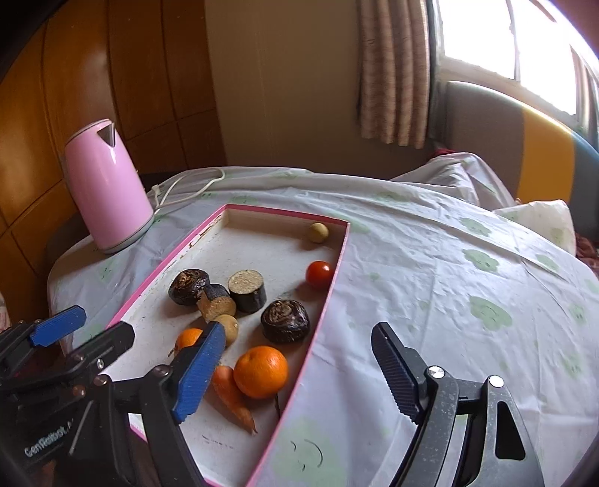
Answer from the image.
From the viewpoint of this photo, the spot at pixel (x=442, y=329) is 0.189 meters away.
From the viewpoint of this photo, the carrot at (x=232, y=395) is 0.141 meters away.
From the viewpoint of this photo, the tablecloth at (x=431, y=277) is 0.241 meters away.
From the viewpoint of this photo, the spot at pixel (x=441, y=122) is 0.773 meters away.
From the viewpoint of this photo, the spot at pixel (x=117, y=181) is 0.285 meters away.
